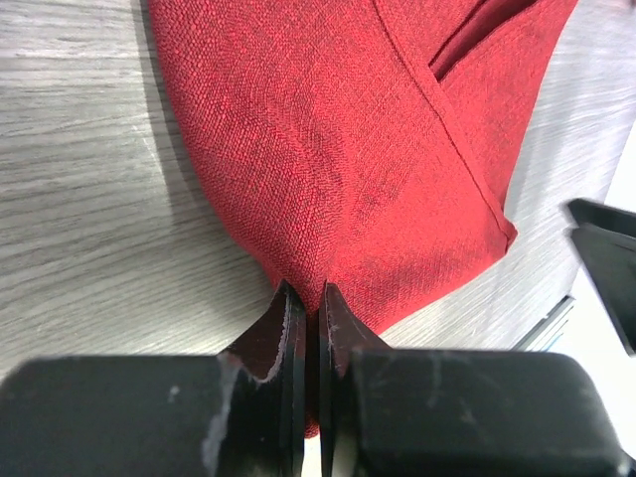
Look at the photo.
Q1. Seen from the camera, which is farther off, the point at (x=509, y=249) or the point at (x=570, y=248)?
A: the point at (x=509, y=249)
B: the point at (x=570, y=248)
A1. B

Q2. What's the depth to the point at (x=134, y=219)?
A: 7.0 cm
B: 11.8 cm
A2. B

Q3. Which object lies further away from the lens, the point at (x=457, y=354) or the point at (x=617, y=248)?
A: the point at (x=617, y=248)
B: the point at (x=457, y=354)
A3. A

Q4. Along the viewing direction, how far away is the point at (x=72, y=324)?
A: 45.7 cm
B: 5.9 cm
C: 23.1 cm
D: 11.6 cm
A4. D

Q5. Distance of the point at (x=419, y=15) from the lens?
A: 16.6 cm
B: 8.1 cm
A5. A

